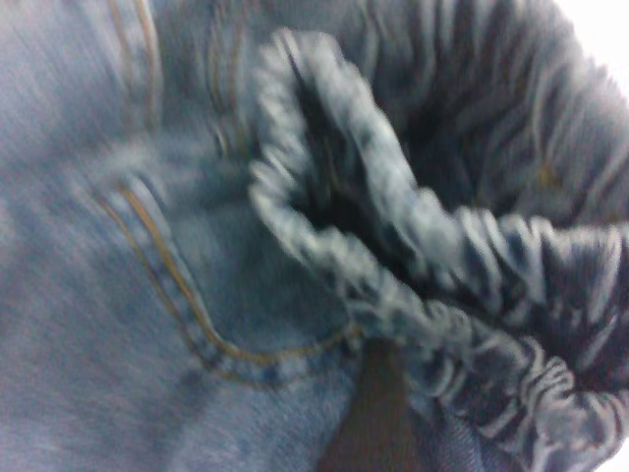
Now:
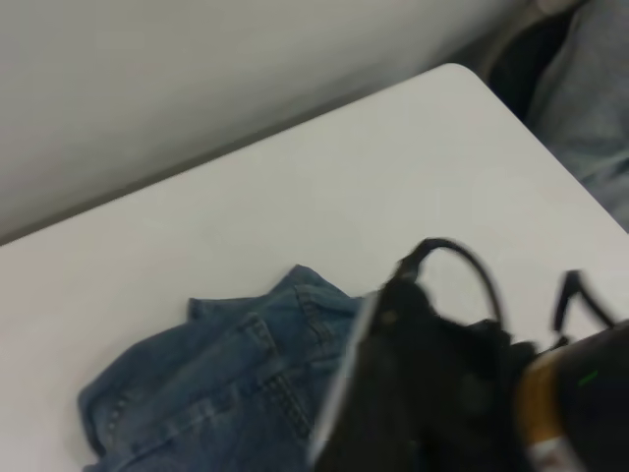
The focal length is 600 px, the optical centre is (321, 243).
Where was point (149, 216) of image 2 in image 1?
out of view
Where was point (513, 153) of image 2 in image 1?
out of view
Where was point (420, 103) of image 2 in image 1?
out of view
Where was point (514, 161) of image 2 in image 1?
out of view
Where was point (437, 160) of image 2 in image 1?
out of view
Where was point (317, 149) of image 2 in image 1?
out of view
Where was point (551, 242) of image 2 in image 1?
out of view
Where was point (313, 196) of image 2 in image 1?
out of view
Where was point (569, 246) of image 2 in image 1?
out of view
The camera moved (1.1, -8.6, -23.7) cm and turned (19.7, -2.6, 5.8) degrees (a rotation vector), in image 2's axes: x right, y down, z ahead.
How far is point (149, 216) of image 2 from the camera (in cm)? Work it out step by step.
In image 1: out of view, so can't triangulate
Estimated depth ≈ 43.6 cm
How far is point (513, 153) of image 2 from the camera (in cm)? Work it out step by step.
In image 1: out of view, so can't triangulate
Estimated depth ≈ 58.2 cm
